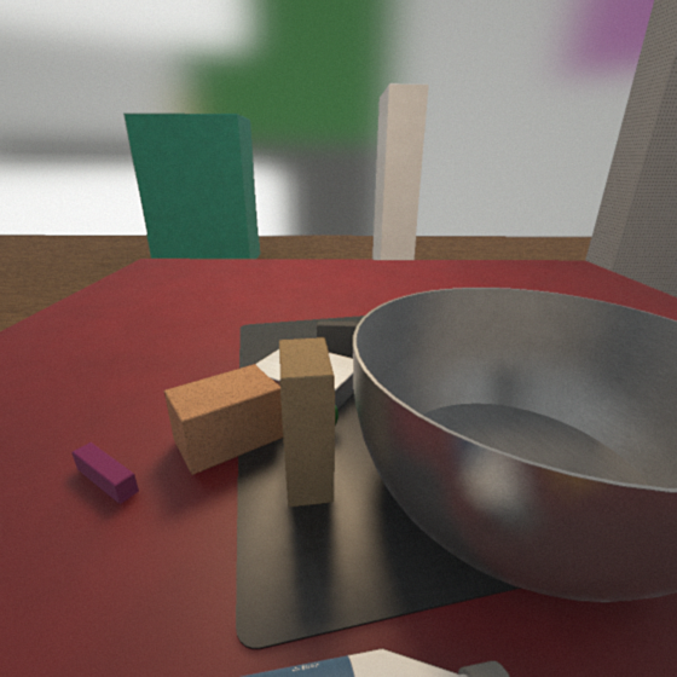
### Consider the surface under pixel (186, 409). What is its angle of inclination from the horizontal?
0°

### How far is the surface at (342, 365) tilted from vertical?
90°

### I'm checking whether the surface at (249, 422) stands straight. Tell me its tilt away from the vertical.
0°

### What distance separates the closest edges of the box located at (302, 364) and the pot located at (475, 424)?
1.3cm

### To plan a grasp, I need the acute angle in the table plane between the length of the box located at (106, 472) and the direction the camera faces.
56°

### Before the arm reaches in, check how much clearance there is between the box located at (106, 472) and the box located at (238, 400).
3.4cm

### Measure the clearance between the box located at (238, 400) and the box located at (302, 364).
1.9cm

